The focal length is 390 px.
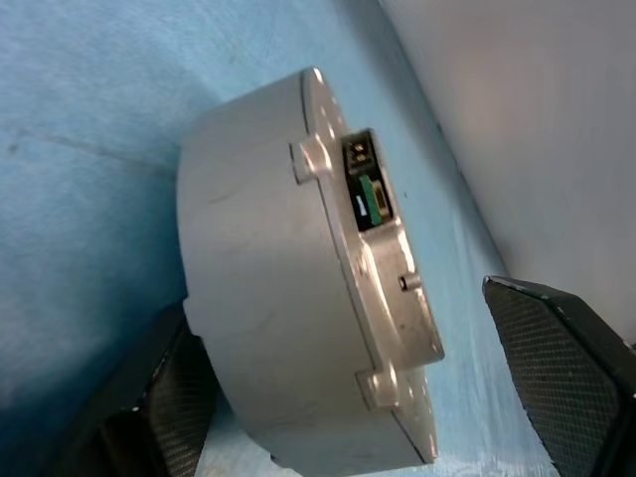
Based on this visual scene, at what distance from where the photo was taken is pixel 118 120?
91 mm

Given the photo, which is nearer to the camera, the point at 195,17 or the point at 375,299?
the point at 375,299

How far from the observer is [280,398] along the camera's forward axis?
0.070 m

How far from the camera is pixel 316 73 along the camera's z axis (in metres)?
0.092

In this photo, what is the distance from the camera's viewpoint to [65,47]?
0.274ft

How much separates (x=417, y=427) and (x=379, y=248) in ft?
0.117

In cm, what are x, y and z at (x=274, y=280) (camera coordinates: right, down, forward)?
(-0.8, 0.7, 6.7)

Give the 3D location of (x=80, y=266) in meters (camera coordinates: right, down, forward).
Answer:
(-0.048, 0.005, 0.077)

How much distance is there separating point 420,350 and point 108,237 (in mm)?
70

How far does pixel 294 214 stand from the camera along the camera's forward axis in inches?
2.68

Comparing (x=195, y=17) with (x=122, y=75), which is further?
(x=195, y=17)

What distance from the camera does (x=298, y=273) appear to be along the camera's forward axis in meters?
0.067

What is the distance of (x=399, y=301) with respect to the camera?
0.256ft

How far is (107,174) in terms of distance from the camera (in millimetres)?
86

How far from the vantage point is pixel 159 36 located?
10.7cm

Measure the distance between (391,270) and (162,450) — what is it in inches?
2.03

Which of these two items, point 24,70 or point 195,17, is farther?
point 195,17

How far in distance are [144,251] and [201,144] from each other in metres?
0.029

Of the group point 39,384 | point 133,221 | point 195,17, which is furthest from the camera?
point 195,17

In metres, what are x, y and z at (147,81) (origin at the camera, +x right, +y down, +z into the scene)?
(-0.045, -0.042, 0.100)

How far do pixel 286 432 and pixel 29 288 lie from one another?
0.054 meters

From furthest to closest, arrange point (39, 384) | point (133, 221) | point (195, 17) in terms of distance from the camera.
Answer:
point (195, 17) > point (133, 221) > point (39, 384)
